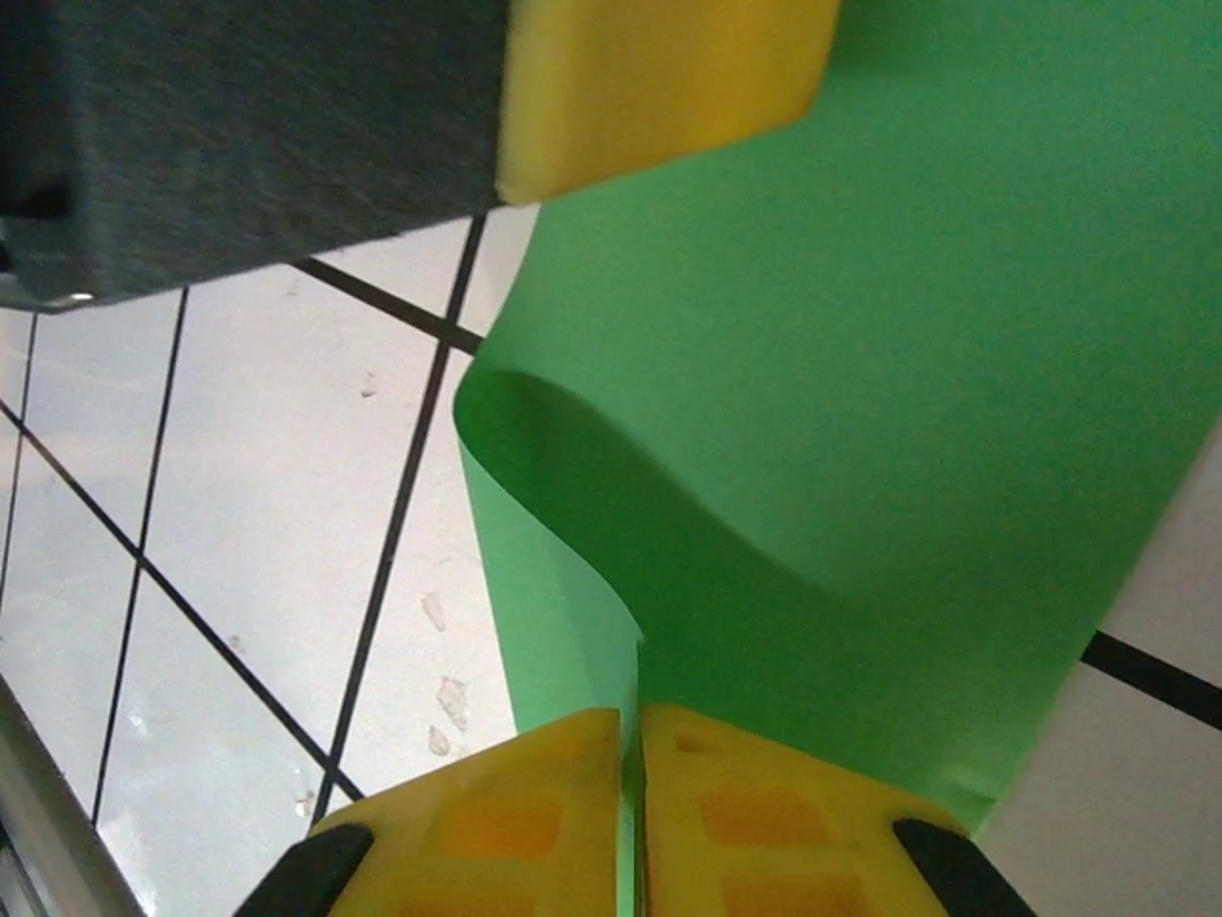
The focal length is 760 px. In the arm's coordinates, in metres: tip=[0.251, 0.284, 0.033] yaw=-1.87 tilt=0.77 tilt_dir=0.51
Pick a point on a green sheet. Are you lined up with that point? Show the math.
Green sheet: at (837, 400)
Going straight down, the gripper lands at: (709, 705)
Gap right in the image ≈ 0.022 m
Gap up in the image ≈ 0.042 m
Image right, in the arm's axes = (cos(yaw), sin(yaw)) = (cos(-1.87), sin(-1.87)) = (-0.295, -0.956)
Image up, in the arm's axes = (-sin(yaw), cos(yaw)) = (0.956, -0.295)
Move = gap right * image right + gap up * image up = 0.022 * (-0.295, -0.956) + 0.042 * (0.956, -0.295) = (0.034, -0.033) m
New position = tip + move = (0.251, 0.284) + (0.034, -0.033) = (0.285, 0.251) m
Length of the move = sqrt(0.034^2 + (-0.033)^2) = 0.047 m
Lined up (within 0.02 m)? 0.047 >= 0.02, so no
